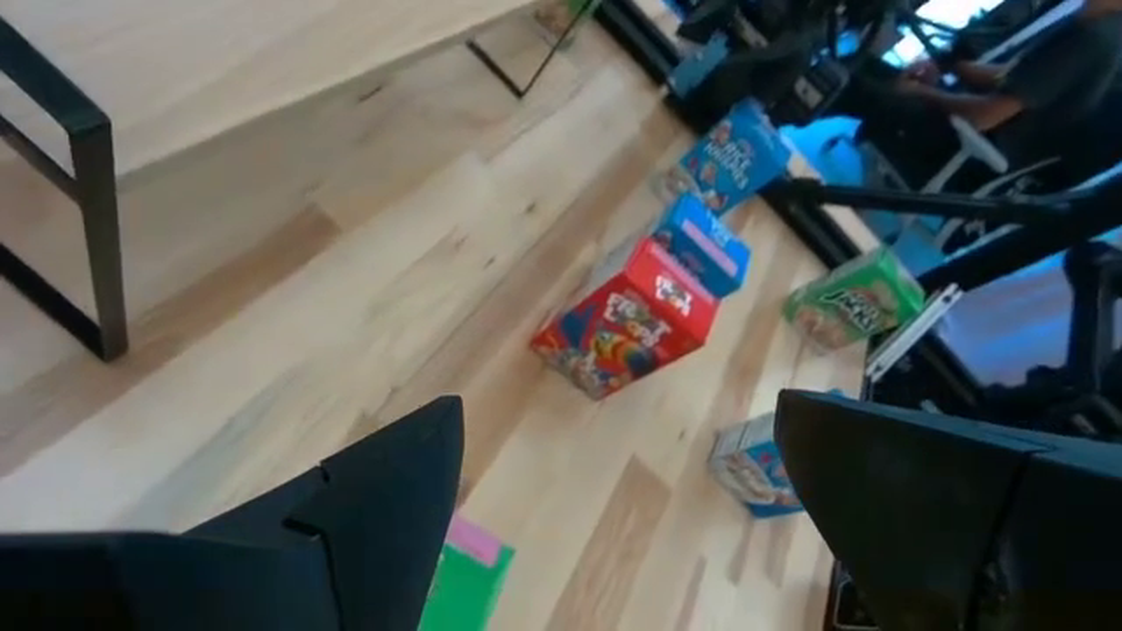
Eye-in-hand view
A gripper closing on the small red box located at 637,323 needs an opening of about 7.6 centimetres.
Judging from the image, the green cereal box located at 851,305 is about 12.8 centimetres long.
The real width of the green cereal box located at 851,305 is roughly 8.4 centimetres.
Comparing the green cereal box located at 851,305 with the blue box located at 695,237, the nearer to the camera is the blue box.
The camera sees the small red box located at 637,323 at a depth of 37.3 centimetres.
